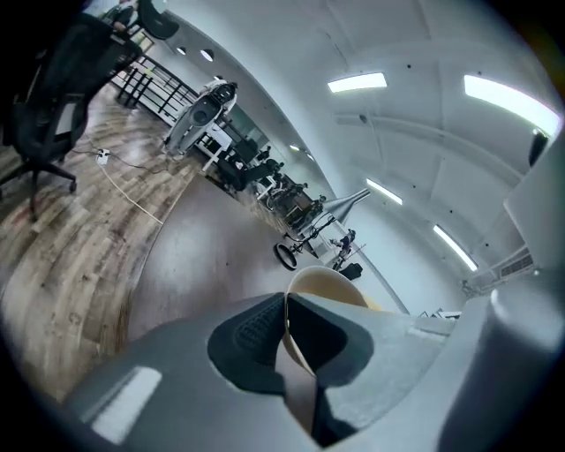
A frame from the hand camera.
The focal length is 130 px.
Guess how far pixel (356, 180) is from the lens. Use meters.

about 4.359 m

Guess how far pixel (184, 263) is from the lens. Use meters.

about 0.191 m

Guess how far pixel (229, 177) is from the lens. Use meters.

about 1.812 m

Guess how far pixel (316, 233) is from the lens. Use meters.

about 0.657 m

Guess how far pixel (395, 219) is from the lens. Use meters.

about 3.416 m

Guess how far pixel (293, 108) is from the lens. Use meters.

about 2.506 m

